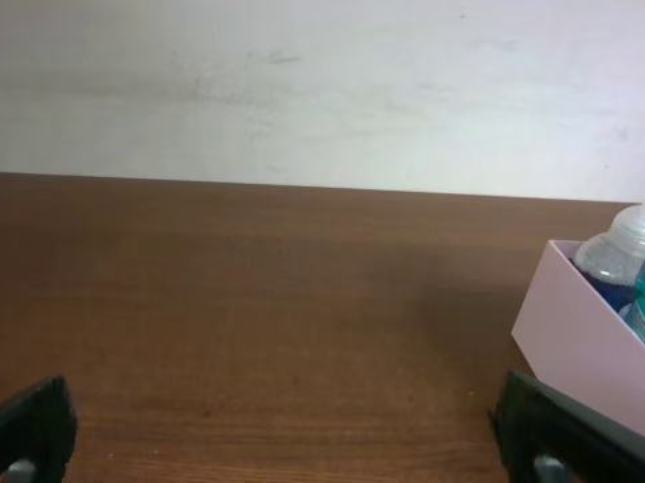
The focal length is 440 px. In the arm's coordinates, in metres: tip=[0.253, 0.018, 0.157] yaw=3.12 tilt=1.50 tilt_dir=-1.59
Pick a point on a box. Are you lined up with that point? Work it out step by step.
Box: pixel (590, 360)
Where the gripper would land, going straight down: below the picture
Gap right in the picture ≈ 0.192 m
Gap up in the picture ≈ 0.132 m
Picture right, in the arm's axes = (cos(yaw), sin(yaw)) = (cos(3.12), sin(3.12)) = (-1.000, 0.022)
Picture up, in the arm's axes = (-sin(yaw), cos(yaw)) = (-0.022, -1.000)
Move = gap right × picture right + gap up × picture up = 0.192 × (-1.000, 0.022) + 0.132 × (-0.022, -1.000) = (-0.195, -0.128) m
Target = tip + move = (0.253, 0.018) + (-0.195, -0.128) = (0.058, -0.110) m
Distance to move = √((-0.195)² + (-0.128)²) = 0.233 m
Lined up (within 0.02 m)? 0.233 ≥ 0.02, so no
